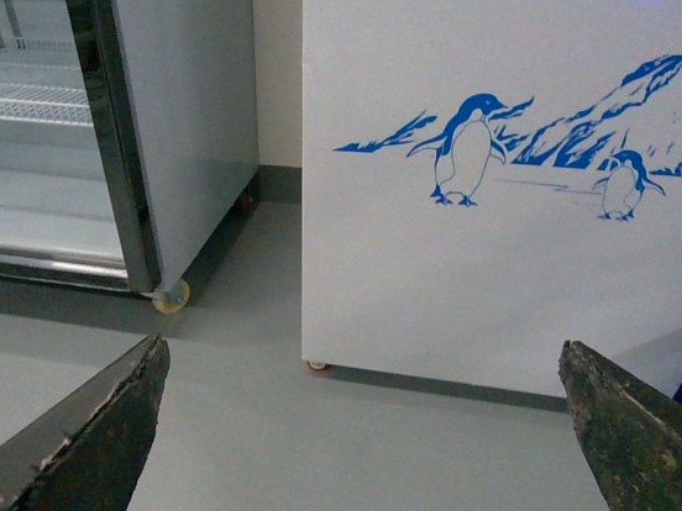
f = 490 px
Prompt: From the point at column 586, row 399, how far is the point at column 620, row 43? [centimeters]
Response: 46 cm

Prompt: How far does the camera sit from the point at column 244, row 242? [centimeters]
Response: 113 cm

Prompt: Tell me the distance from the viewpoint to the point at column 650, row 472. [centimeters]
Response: 8 cm

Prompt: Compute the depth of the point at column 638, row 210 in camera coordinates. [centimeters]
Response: 52 cm

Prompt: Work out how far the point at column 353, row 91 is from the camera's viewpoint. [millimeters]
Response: 504 mm

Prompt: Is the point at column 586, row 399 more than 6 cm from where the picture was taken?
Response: yes

